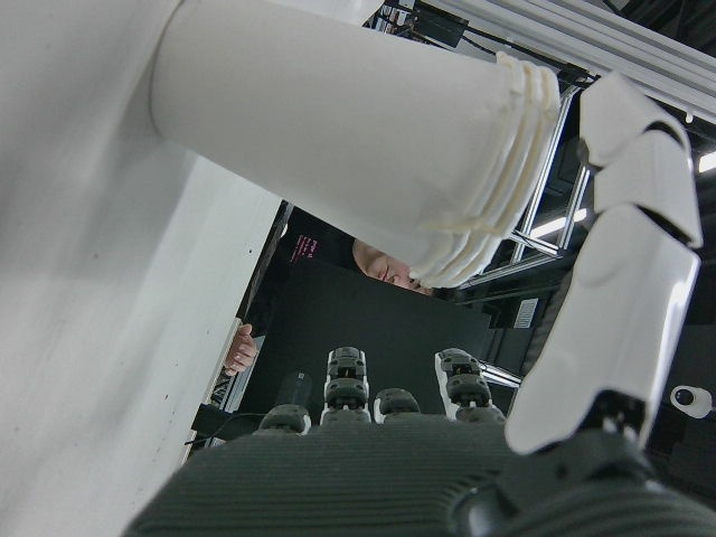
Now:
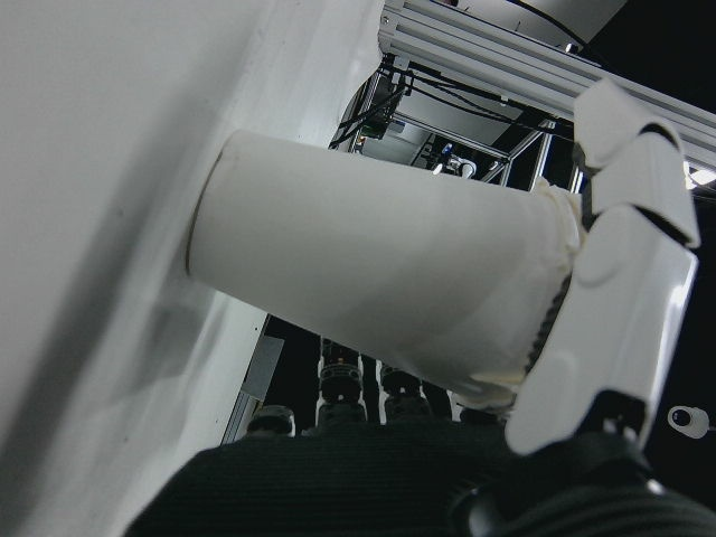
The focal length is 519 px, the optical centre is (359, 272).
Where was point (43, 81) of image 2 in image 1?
out of view
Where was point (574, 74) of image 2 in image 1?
[576, 14]
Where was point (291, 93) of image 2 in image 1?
out of view
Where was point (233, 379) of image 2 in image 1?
[221, 292]
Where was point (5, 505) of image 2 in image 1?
out of view
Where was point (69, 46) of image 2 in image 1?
out of view
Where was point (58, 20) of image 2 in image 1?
out of view
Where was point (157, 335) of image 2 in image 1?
[119, 155]
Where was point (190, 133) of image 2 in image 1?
out of view
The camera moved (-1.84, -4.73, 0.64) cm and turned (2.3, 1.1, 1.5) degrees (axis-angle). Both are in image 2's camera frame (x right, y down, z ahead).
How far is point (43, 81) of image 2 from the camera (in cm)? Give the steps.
In image 1: out of view, so can't triangulate
Depth by eye: about 6.7 cm
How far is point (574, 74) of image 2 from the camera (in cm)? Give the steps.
In image 1: (576, 14)
Lens distortion: small
With the camera's turn undone = (576, 14) rotated by (-2.3, -1.1, -1.5) degrees = (554, 36)
Shift in y = 36 - 74 = -38 px
Pixels from centre = 36 - 272 = -236 px
Depth = (focal length * move down - pixels from centre * move ahead) / shift = (519 * (-4.73) - (-236) * 0.64) / (-38) = (-2454.87 - (-151.04)) / (-38) = -2303.83 / (-38) = 60.6 cm
